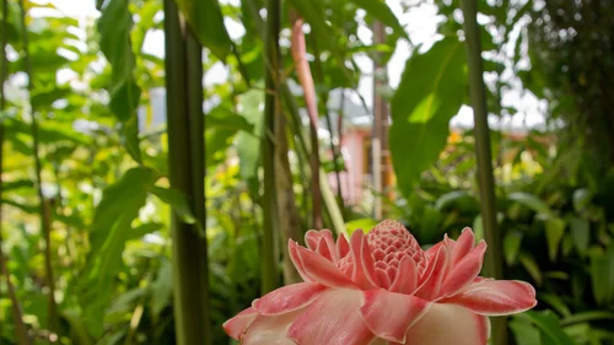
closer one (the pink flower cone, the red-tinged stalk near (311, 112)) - the pink flower cone
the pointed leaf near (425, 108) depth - 0.713 m
